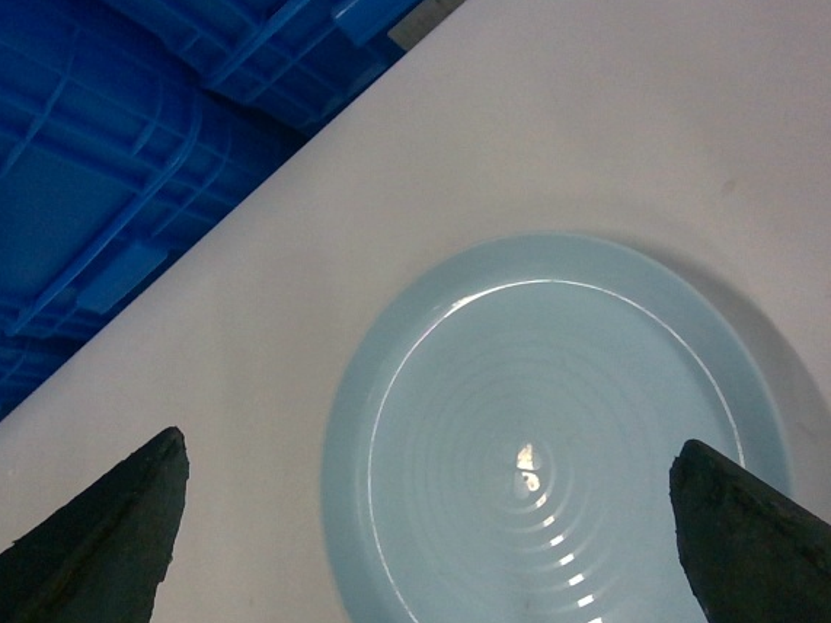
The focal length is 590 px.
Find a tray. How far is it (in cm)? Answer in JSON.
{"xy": [555, 453], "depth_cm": 22.5}
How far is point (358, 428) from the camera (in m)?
0.293
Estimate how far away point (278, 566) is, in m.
0.307
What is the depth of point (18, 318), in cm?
51.0
